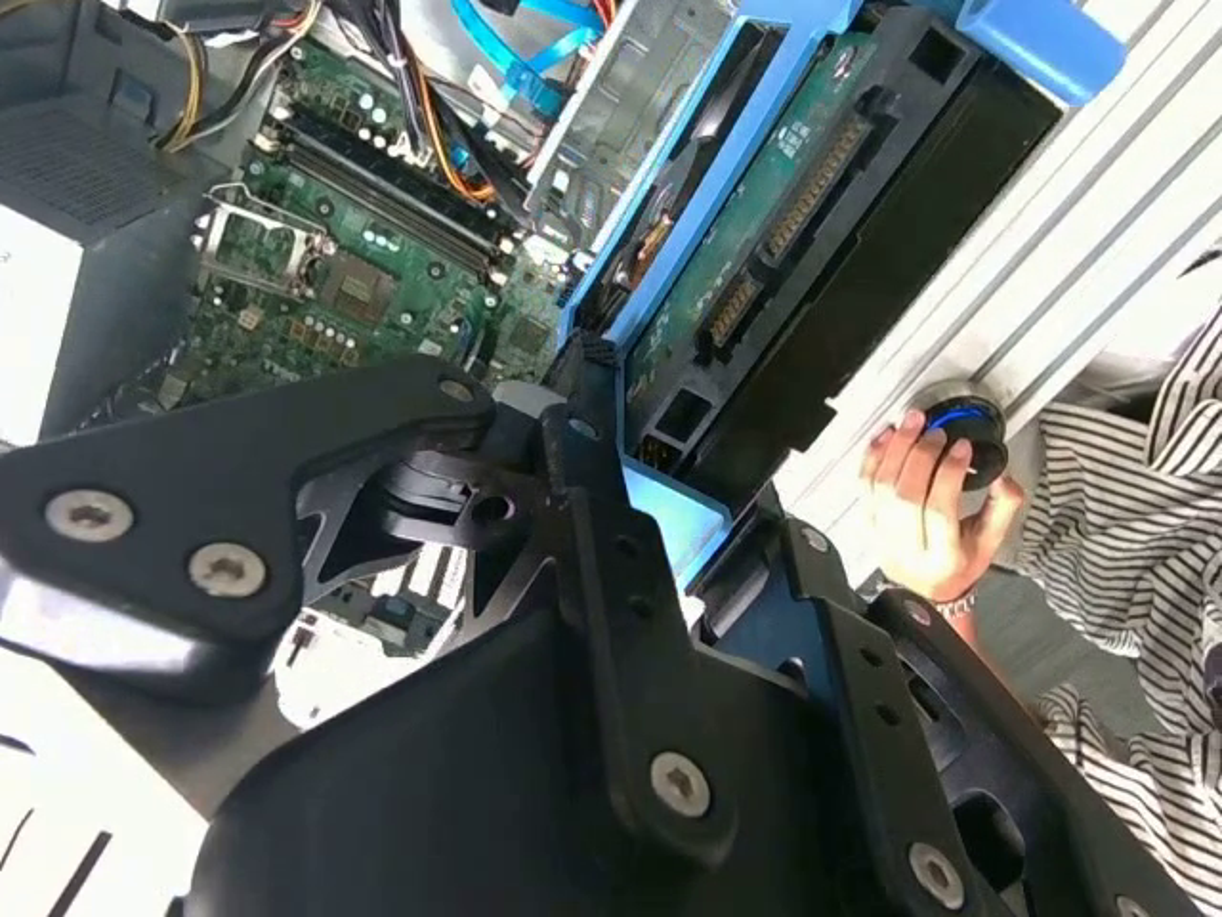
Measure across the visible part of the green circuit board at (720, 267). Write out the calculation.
Physical size ≈ 7.0 cm
Opposite edges: (626, 414), (868, 36)
Size in the image = sqrt((868 - 626)^2 + (414 - 36)^2) = 449 px
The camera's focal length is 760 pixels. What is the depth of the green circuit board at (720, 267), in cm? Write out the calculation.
Distance = focal length * physical size / size in the image = 760 * 7.0 / 449 = 11.8 cm
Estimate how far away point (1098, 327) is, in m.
0.508
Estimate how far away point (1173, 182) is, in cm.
45.8
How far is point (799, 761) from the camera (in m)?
0.081
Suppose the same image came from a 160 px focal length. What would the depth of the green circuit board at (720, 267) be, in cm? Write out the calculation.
Distance = focal length * physical size / size in the image = 160 * 7.0 / 449 = 2.5 cm
